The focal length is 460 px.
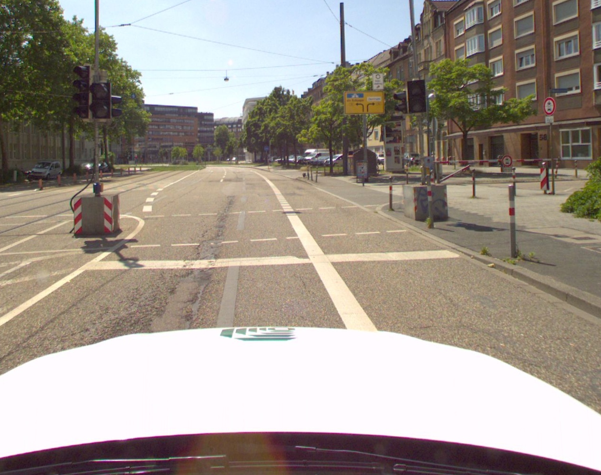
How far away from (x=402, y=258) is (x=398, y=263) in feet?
0.90

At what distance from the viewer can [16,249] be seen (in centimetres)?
770

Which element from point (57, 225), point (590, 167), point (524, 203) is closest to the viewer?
point (57, 225)

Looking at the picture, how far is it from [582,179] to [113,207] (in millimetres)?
10737

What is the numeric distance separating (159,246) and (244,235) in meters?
1.75

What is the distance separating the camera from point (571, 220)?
1001 centimetres

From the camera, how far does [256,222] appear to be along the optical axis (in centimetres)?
1097

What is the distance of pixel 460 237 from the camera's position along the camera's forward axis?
8.65 meters

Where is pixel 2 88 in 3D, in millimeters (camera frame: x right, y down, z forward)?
(-23216, -11151, 31929)

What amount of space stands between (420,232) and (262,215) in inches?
167

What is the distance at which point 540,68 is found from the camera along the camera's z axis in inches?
1442

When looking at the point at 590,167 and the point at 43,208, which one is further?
the point at 43,208

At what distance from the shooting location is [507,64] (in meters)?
39.8

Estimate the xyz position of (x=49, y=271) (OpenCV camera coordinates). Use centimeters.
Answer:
(-352, 48, 623)

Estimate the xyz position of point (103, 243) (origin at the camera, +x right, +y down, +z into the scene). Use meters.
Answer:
(-3.66, 0.13, 8.29)

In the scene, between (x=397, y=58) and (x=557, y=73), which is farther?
(x=397, y=58)

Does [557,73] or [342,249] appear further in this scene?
[557,73]

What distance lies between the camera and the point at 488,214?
11.4 m

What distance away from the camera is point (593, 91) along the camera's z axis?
32777 millimetres

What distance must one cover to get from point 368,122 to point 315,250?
2261cm

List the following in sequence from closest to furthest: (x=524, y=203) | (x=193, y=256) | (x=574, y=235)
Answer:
(x=193, y=256), (x=574, y=235), (x=524, y=203)

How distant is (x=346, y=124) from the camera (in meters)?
28.2

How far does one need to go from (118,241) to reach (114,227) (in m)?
0.73
